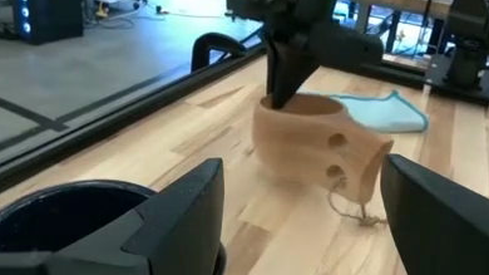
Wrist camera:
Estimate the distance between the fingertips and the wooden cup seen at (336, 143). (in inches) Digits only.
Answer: 10.0
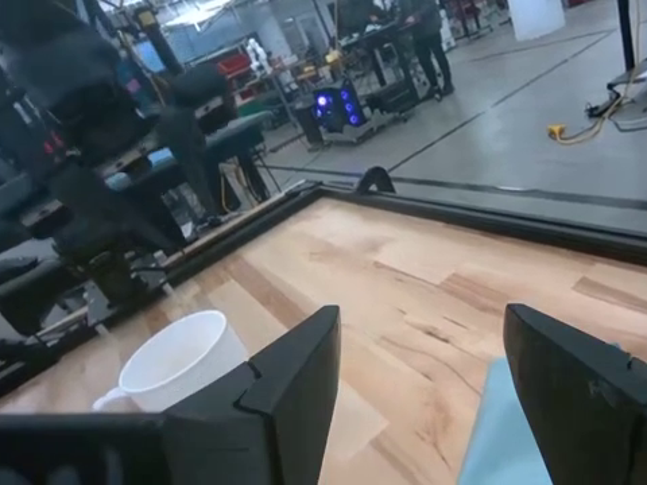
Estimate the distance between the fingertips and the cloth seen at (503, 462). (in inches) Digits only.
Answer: 7.0
